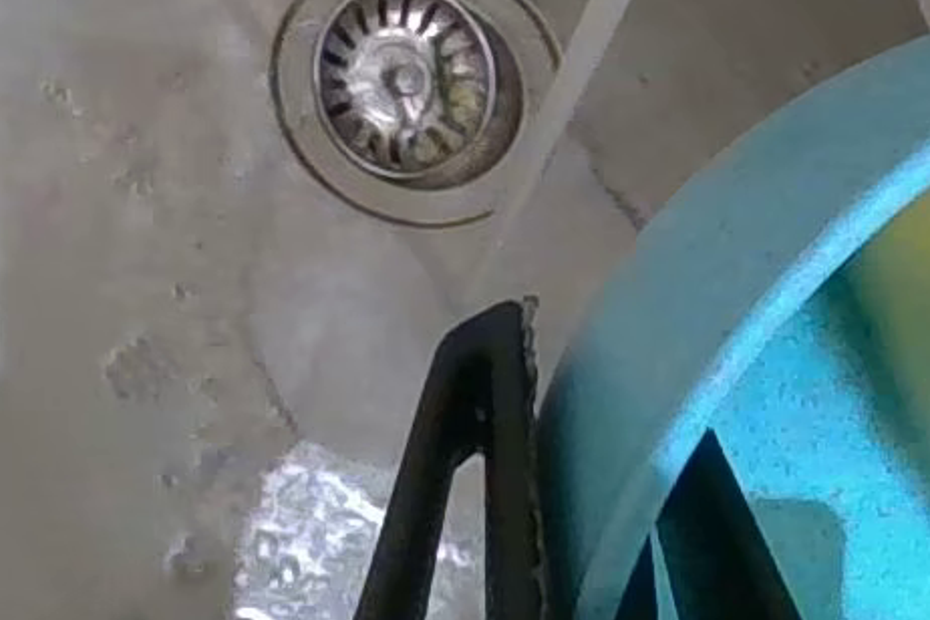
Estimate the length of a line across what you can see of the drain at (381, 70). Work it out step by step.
Physical size ≈ 9.7 cm
Endpoints: (284, 26), (515, 131)
Apparent size = √((515 − 284)² + (131 − 26)²) = 254 px
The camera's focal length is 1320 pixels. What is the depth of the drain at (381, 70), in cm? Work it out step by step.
Depth = focal length × physical size / apparent size = 1320 × 9.7 / 254 = 50.4 cm
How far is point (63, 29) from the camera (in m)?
0.482
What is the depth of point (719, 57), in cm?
53.7
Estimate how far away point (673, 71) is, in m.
0.532
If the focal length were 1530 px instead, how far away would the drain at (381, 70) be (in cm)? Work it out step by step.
Depth = focal length × physical size / apparent size = 1530 × 9.7 / 254 = 58.4 cm
